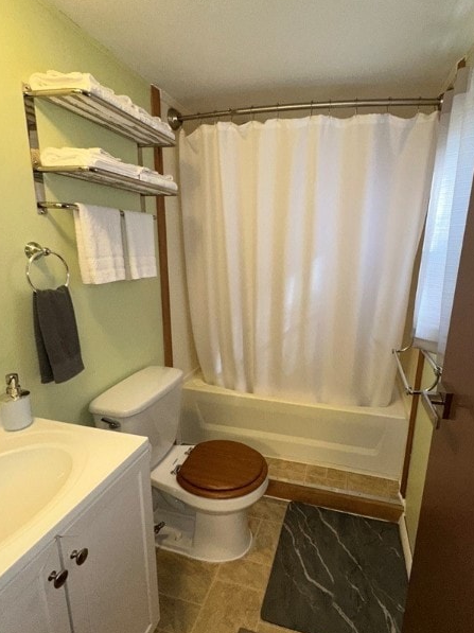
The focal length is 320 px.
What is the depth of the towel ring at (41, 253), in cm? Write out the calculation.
Endpoints: (34, 241), (34, 291)
Real size ≈ 16.7 cm
Size in the image = 291 - 241 = 50 px
Depth = focal length × real size / size in the image = 320 × 16.7 / 50 = 106.9 cm
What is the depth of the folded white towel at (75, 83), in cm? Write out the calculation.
Endpoints: (25, 84), (112, 89)
Real size ≈ 27.6 cm
Size in the image = √((112 - 25)² + (89 - 84)²) = 87 px
Depth = focal length × real size / size in the image = 320 × 27.6 / 87 = 101.5 cm
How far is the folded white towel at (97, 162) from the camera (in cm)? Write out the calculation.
Endpoints: (39, 157), (143, 169)
Real size ≈ 35.1 cm
Size in the image = √((143 - 39)² + (169 - 157)²) = 105 px
Depth = focal length × real size / size in the image = 320 × 35.1 / 105 = 107.0 cm
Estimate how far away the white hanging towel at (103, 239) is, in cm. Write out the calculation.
Endpoints: (95, 205), (102, 285)
Real size ≈ 30.5 cm
Size in the image = √((102 - 95)² + (285 - 205)²) = 80 px
Depth = focal length × real size / size in the image = 320 × 30.5 / 80 = 122.0 cm
